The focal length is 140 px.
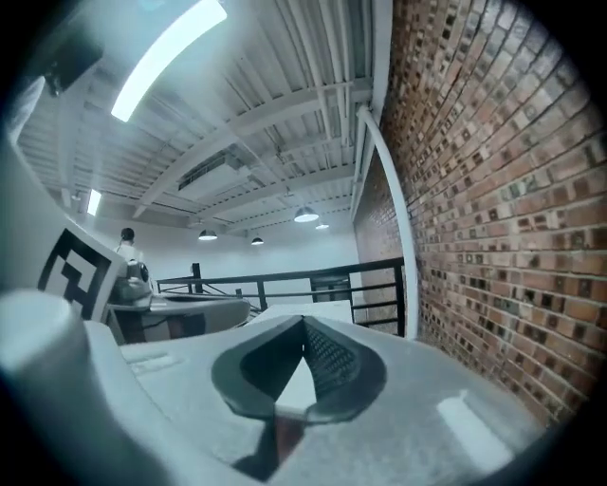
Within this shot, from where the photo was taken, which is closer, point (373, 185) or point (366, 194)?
point (373, 185)

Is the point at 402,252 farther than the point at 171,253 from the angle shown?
No

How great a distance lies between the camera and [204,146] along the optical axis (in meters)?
1.54

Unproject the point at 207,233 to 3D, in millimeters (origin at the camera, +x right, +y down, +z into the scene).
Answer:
(-2681, -266, 3509)

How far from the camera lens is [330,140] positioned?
1.72 meters

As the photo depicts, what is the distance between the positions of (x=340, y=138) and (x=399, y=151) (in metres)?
1.10

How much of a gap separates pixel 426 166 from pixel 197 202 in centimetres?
474.3

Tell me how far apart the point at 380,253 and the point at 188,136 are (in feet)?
11.86

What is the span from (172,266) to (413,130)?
19.160 feet

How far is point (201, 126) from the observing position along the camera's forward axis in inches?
54.22

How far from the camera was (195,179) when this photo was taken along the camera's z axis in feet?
6.81

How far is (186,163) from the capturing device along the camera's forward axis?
5.382 feet

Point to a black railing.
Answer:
(285,278)

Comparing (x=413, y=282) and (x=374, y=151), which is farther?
(x=374, y=151)

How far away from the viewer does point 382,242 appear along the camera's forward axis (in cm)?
216.4

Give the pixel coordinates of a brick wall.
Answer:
(474, 190)

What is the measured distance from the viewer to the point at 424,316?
962 millimetres

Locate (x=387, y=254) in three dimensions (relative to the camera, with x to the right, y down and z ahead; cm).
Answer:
(124.4, 16.9, 198.8)

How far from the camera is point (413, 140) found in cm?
75.7
